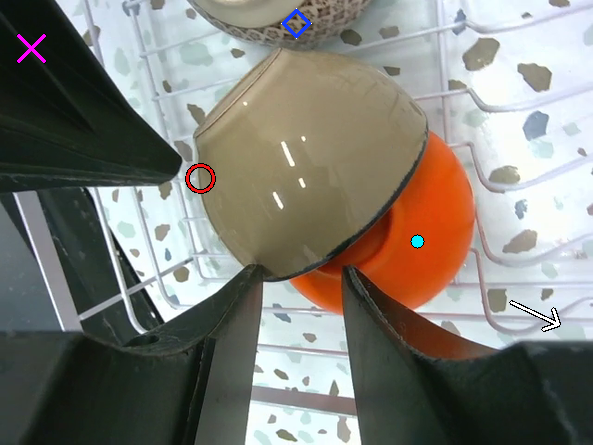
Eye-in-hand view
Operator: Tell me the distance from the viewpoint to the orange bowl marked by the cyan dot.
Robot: 162 mm.
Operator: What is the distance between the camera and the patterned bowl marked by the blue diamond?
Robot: 167 mm.
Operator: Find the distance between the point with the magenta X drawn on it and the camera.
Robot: 114 mm.
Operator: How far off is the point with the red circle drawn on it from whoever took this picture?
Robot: 150 mm.
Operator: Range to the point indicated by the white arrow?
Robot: 225 mm.
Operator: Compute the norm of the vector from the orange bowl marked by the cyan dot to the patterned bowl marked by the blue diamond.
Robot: 114 mm.
